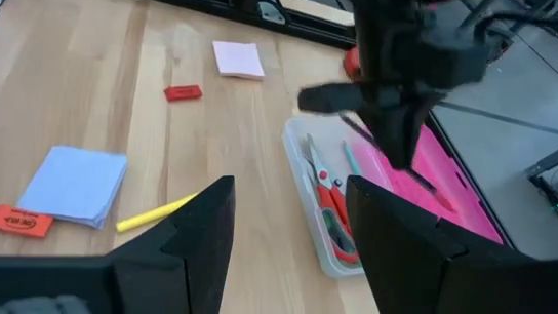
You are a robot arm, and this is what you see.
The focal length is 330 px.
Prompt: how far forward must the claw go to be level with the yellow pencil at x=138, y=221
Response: Close to 6.9 inches.

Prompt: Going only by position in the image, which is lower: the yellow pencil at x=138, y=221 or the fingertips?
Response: In the image, the yellow pencil at x=138, y=221 appears lower than the fingertips.

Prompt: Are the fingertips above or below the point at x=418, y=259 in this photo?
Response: The fingertips appear above the point at x=418, y=259 in the photo.

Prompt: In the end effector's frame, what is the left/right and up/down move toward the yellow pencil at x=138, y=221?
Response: 5.0 inches left and 5.6 inches down, roughly.

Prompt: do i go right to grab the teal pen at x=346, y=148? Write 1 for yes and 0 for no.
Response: 1

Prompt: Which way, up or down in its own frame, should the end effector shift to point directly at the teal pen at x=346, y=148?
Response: Shift down.

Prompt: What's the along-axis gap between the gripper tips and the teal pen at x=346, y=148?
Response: About 14.3 inches.

